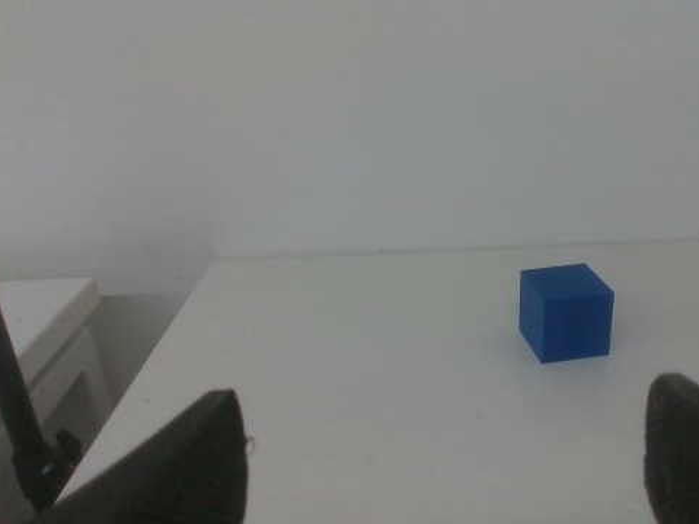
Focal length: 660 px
How wide does the hand have to open to take the blue cube @ (567, 312)?
A. 37mm
B. 68mm
Answer: B. 68mm
For this image, determine the depth of the white ledge @ (29, 315).
A. 1196mm
B. 559mm
Answer: B. 559mm
I need the actual distance from the white ledge @ (29, 315) to the blue cube @ (567, 312), not the on-screen one.
A. 1874mm
B. 444mm
C. 913mm
Answer: B. 444mm
